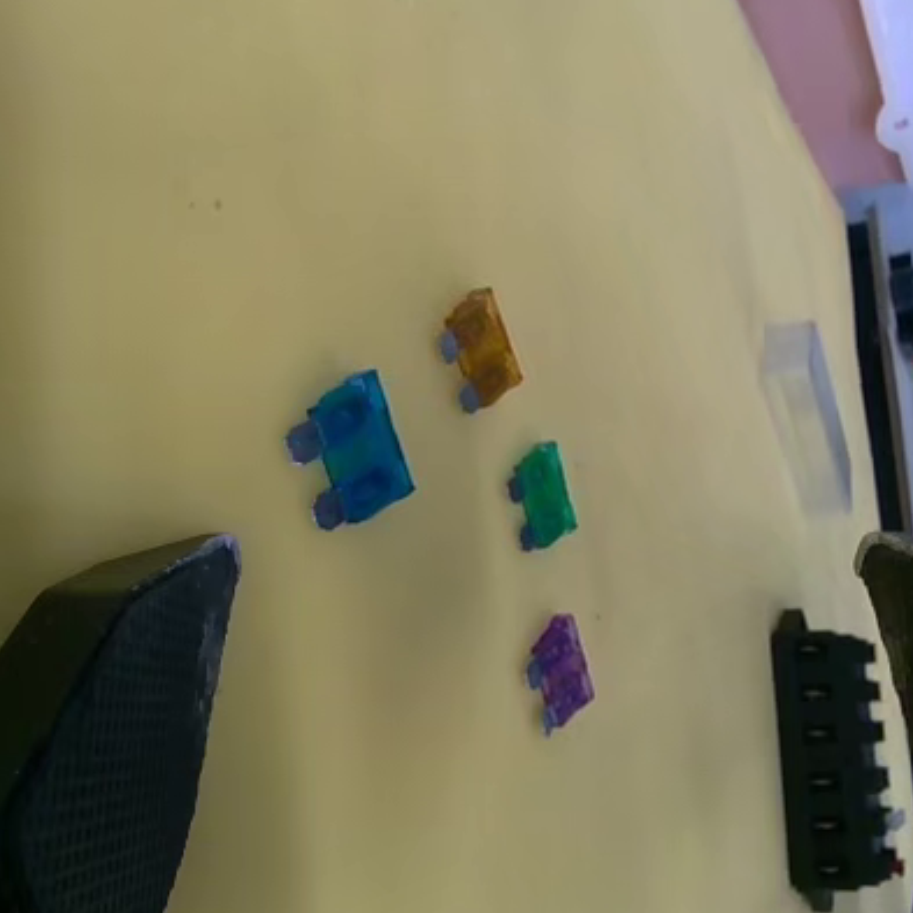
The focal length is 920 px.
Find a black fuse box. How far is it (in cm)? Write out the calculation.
Position in the image: (828, 763)
Endpoints: (825, 630), (847, 891)
Apparent size = sqrt((847 - 825)^2 + (891 - 630)^2) = 262 px
Actual size ≈ 8.8 cm
Distance from the camera = focal length * actual size / apparent size = 920 * 8.8 / 262 = 30.9 cm
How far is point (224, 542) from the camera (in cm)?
9.8
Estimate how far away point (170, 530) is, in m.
0.098
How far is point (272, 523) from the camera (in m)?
0.112
